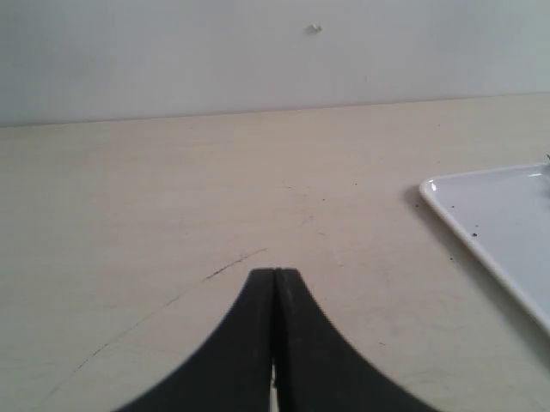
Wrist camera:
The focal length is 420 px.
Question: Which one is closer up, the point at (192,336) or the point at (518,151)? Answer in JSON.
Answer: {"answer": "point at (192,336)"}

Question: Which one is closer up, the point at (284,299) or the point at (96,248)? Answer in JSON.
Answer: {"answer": "point at (284,299)"}

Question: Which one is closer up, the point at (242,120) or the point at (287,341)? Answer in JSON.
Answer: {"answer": "point at (287,341)"}

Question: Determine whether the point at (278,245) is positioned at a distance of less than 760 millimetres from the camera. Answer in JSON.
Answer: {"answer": true}

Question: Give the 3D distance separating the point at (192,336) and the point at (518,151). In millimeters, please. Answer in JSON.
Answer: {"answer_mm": 469}

